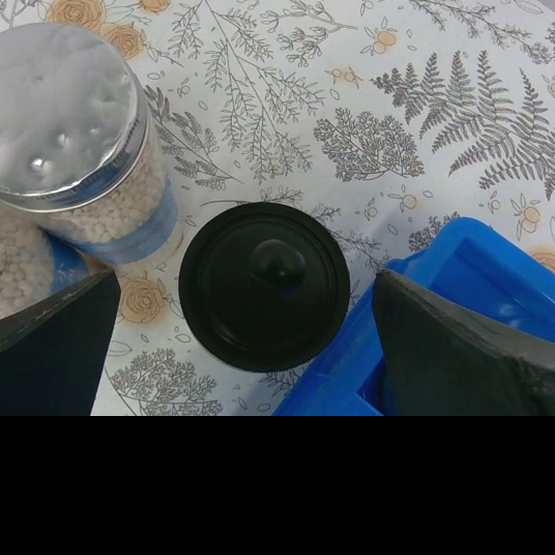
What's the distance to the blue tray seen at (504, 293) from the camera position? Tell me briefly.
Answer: Maybe 21.3 centimetres.
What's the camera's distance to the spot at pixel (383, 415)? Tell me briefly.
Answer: 20.6 centimetres from the camera.
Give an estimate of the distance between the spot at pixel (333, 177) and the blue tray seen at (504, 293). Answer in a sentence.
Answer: They're about 12.1 centimetres apart.
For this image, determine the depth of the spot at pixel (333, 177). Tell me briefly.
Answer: 29.2 centimetres.
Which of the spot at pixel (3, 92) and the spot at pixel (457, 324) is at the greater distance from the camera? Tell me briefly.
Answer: The spot at pixel (3, 92), I'd say.
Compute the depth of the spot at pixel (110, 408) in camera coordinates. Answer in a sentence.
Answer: The camera is 23.7 centimetres from the spot at pixel (110, 408).
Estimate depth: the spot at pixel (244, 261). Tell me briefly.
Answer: 15.6 centimetres or so.
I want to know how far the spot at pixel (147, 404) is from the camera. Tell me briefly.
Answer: Maybe 24.0 centimetres.
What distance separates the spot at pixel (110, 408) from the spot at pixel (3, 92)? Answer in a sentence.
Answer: It comes to 18.3 centimetres.
